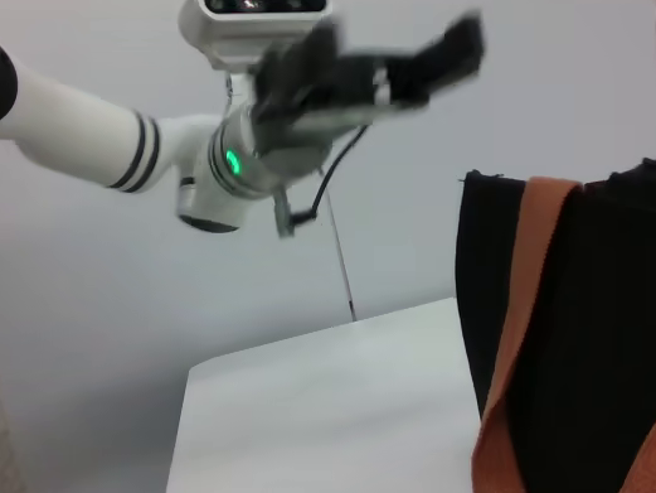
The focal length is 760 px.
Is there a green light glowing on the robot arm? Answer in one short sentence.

Yes, a green light is glowing on the robot arm.

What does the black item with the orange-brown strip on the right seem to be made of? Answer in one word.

Fabric

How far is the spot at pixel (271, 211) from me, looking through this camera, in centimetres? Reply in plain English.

Around 84.0 cm.

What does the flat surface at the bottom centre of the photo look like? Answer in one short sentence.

It is a plain white surface, like a tabletop.

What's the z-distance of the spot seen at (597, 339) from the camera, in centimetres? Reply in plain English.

28.2 cm or so.

